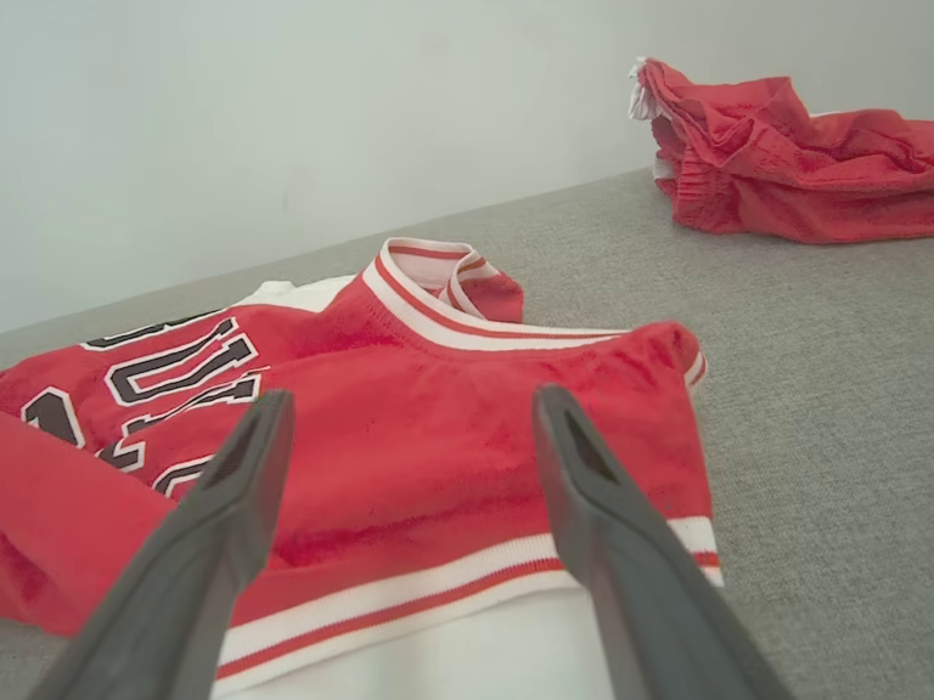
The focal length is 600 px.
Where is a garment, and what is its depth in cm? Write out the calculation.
Position in the image: (867, 175)
Opposite edges: (818, 243), (836, 113)
Apparent size = √((836 − 818)² + (243 − 113)²) = 131 px
Actual size ≈ 5.9 cm
Depth = focal length × actual size / apparent size = 600 × 5.9 / 131 = 27.0 cm
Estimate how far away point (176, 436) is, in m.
0.214
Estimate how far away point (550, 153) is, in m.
0.579
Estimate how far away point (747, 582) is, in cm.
15.8
